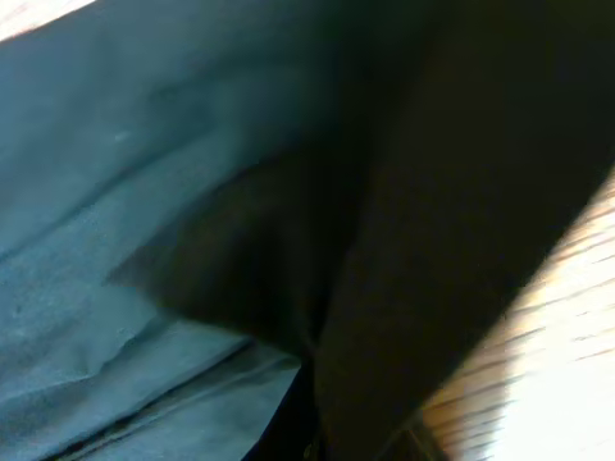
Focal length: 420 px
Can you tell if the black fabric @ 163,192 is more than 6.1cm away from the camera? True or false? true
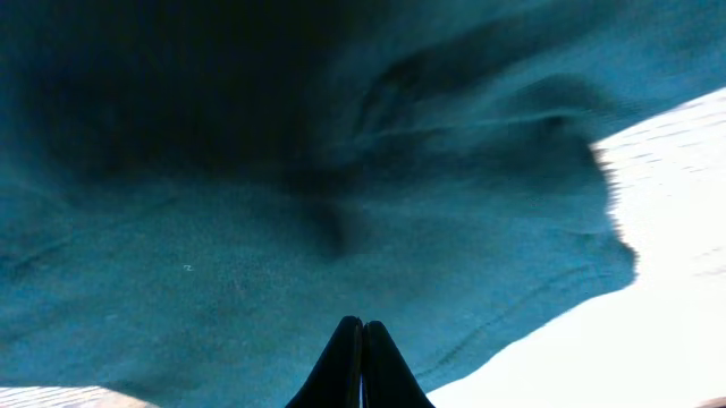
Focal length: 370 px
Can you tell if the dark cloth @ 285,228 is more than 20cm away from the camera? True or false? false
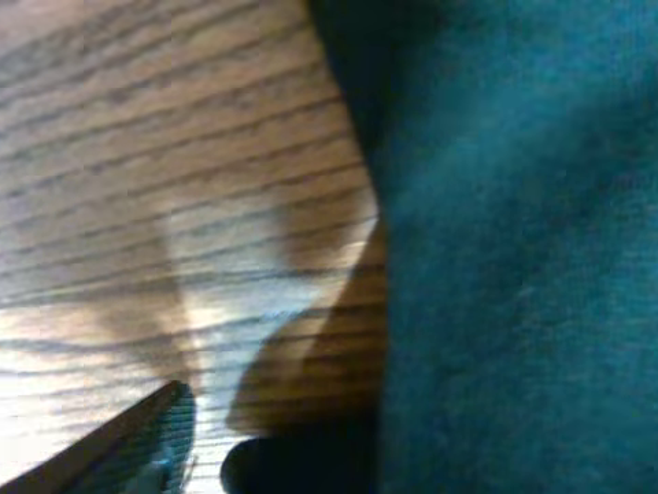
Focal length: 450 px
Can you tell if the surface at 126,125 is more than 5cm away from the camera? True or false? true
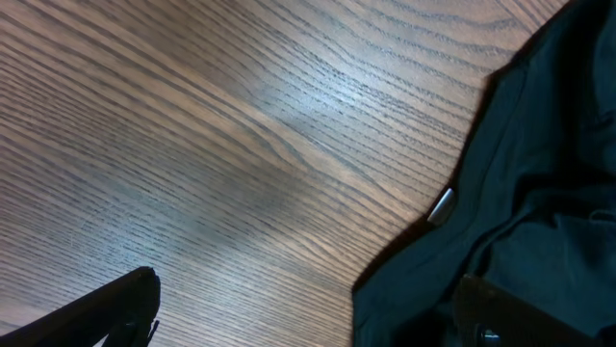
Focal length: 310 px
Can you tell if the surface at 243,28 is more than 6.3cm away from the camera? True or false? true
